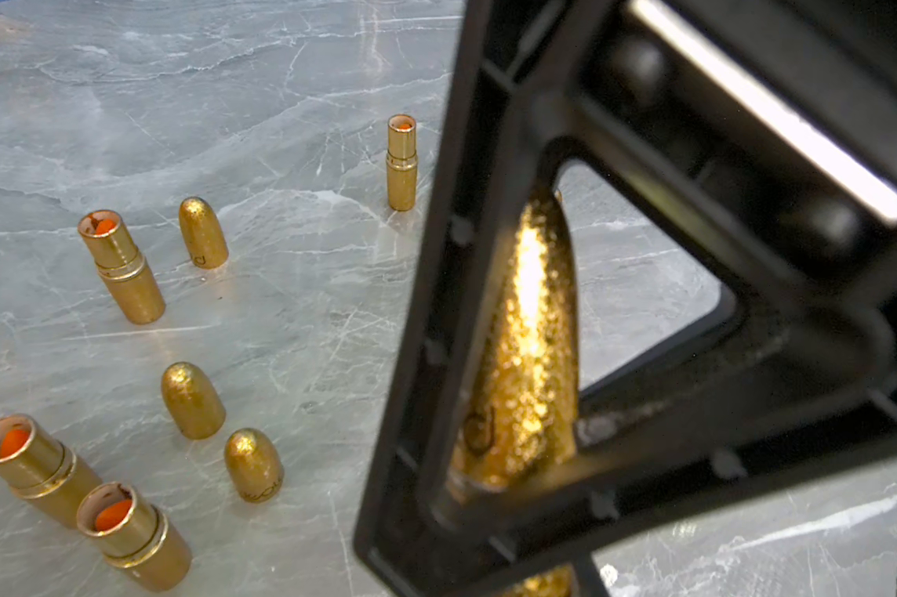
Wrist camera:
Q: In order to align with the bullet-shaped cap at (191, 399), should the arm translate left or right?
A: left
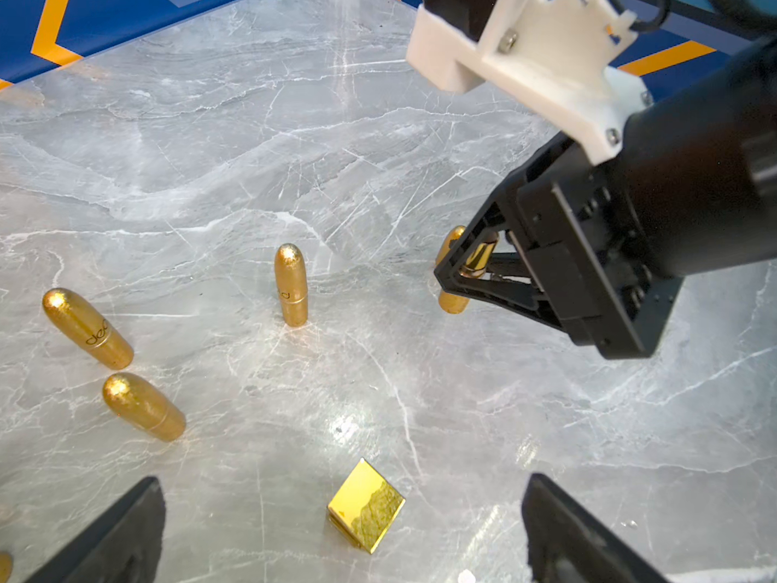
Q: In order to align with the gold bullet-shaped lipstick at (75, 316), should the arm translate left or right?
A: left
